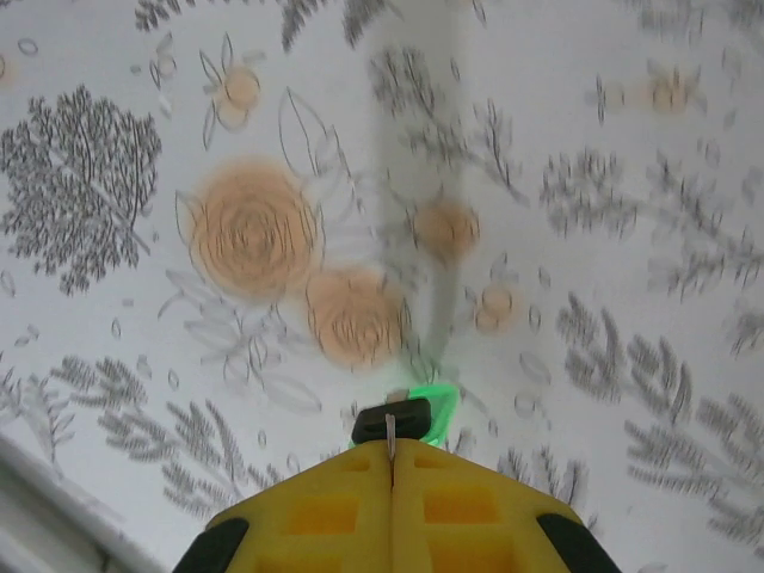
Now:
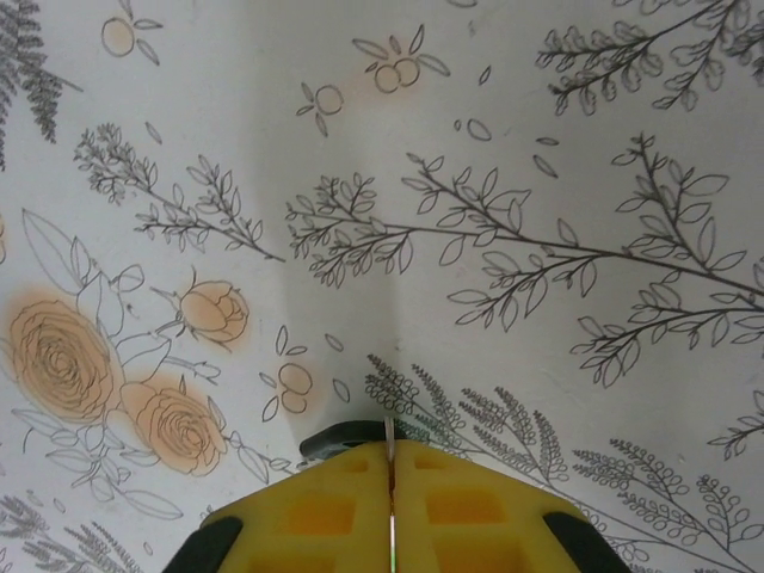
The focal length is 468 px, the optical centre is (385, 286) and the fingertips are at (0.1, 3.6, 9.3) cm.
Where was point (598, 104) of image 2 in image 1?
out of view
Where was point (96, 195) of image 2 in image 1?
[374, 100]
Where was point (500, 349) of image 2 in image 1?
[677, 311]
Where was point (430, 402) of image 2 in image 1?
[605, 340]
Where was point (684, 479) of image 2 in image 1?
out of view
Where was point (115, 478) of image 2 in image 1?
[259, 360]
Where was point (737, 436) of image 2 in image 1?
out of view
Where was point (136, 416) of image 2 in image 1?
[316, 304]
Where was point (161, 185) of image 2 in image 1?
[443, 112]
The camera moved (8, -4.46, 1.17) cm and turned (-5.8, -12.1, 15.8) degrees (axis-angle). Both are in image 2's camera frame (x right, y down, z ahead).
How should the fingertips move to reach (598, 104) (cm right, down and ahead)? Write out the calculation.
Match in image 1: out of view, so can't triangulate
Estimated depth: about 8.2 cm
Right of the camera = (x - centre x) * depth / focal length = (598 - 385) * 8.2 / 468 = 3.7 cm
Down from the camera = (y - centre y) * depth / focal length = (104 - 286) * 8.2 / 468 = -3.2 cm
Offset = (right, down, depth) - fingertips = (3.7, -3.2, 8.2) - (0.1, 3.6, 9.3) = (3.6, -6.8, -1.1) cm
Is that point where the fingertips would close? no
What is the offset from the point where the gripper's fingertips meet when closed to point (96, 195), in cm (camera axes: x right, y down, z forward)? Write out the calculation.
Match in image 1: (374, 100)
Lens distortion: small
Corrected for the turn = (374, 100) rotated by (5.8, 12.1, -15.8) degrees = (414, 39)
Shift in x = 414 - 96 = 318 px
Pixels from centre = 414 - 385 = 29 px
Depth = (focal length * move right - pixels from centre * move ahead) / shift = (468 * 8 - 29 * 1.17) / 318 = (3744 - 33.93) / 318 = 3710.07 / 318 = 11.7 cm
Right of the camera = (x - centre x) * depth / focal length = (96 - 385) * 11.7 / 468 = -7.2 cm
Down from the camera = (y - centre y) * depth / focal length = (195 - 286) * 11.7 / 468 = -2.3 cm
Offset = (right, down, depth) - fingertips = (-7.2, -2.3, 11.7) - (0.1, 3.6, 9.3) = (-7.3, -5.9, 2.4) cm
Is that point where the fingertips would close? no
